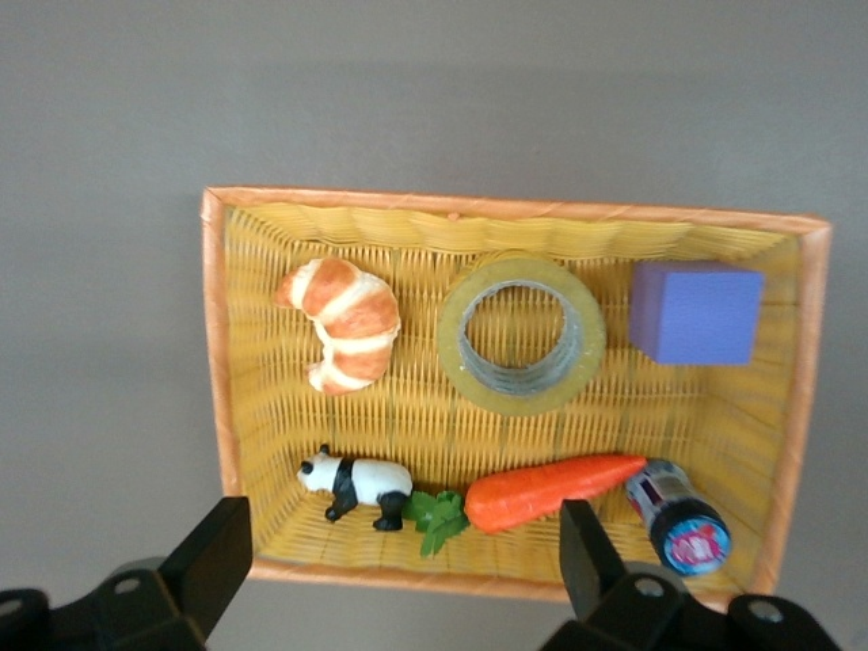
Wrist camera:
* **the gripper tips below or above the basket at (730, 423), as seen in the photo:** below
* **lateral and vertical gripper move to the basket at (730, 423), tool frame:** right: 9.1 inches and down: 1.1 inches
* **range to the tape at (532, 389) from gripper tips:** 8.6 inches
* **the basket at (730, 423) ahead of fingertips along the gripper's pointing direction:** 9.0 inches
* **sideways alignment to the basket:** right: 9.1 inches
